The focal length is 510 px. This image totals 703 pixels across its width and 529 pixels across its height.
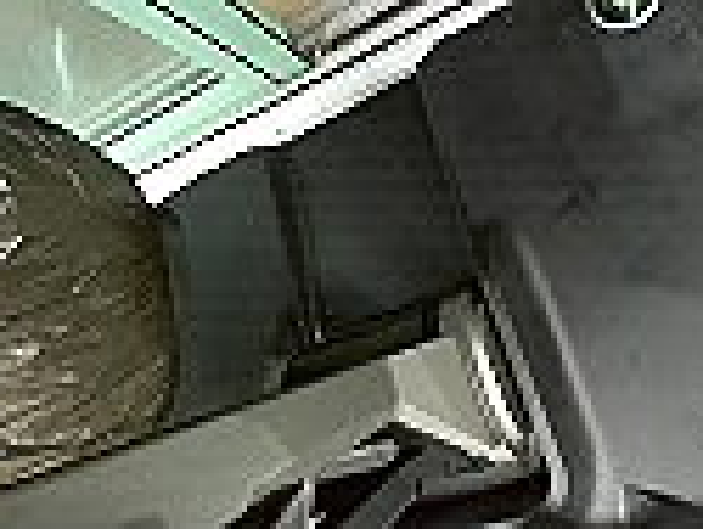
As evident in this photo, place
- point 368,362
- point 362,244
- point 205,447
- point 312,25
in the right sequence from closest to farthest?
point 205,447, point 368,362, point 362,244, point 312,25

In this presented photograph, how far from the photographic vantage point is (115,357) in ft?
1.174

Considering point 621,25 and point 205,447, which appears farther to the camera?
point 621,25

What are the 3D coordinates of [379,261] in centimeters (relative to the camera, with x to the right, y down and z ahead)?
(2.7, -0.3, 48.3)

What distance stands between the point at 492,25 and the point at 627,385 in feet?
1.091

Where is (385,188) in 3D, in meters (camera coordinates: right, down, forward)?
(0.033, -0.073, 0.492)

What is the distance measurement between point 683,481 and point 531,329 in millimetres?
151

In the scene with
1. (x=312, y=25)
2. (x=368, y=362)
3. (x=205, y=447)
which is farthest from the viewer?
(x=312, y=25)

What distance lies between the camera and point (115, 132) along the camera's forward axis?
0.935 meters

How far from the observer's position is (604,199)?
1.302 feet

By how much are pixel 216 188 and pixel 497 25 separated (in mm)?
345

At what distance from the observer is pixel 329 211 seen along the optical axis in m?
0.525

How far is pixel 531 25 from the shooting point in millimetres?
439

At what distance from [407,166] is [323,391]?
30.8 cm

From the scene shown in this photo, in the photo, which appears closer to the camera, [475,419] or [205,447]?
[205,447]

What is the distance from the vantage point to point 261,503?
0.155 meters

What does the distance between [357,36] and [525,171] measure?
456 mm

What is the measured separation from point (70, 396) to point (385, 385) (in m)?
0.213

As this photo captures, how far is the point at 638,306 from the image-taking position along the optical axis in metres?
0.376

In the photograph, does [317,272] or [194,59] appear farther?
[194,59]

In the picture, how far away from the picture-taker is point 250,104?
2.873ft

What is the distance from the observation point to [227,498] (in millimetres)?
162

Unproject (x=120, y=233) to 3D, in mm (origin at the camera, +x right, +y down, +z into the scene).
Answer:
(-156, -21, 363)
